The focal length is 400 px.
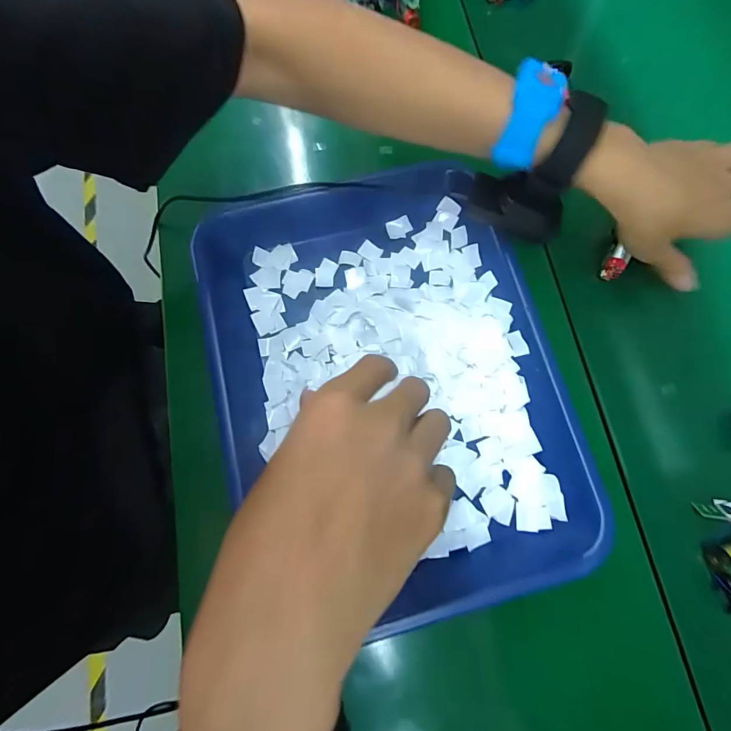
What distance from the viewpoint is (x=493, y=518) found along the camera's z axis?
0.294 m

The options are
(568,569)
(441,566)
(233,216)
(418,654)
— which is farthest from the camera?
(418,654)

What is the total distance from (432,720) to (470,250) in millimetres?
399

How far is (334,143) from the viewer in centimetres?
38.5

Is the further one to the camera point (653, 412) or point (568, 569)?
point (653, 412)

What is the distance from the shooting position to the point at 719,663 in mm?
462

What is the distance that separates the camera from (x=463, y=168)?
1.102 ft

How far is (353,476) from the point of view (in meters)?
0.147

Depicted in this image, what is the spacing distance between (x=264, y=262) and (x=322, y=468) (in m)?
0.251

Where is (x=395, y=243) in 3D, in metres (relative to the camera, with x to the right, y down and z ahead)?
(0.028, -0.110, 0.353)

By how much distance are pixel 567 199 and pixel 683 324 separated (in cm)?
17.5

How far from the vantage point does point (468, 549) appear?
0.288 m

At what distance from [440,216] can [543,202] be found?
115 millimetres

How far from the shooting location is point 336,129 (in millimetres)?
377

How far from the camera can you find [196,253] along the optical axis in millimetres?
339

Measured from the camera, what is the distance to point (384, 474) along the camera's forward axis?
15.1cm

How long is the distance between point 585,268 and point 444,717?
1.408 ft

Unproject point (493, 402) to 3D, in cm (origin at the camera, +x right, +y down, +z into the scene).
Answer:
(10.2, 2.9, 30.7)

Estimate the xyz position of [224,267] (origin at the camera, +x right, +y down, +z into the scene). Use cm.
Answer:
(-12.0, -8.5, 34.9)

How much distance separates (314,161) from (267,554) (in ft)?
1.221

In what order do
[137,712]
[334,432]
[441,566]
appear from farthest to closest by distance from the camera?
[137,712] > [441,566] > [334,432]

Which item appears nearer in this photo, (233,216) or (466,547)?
(466,547)
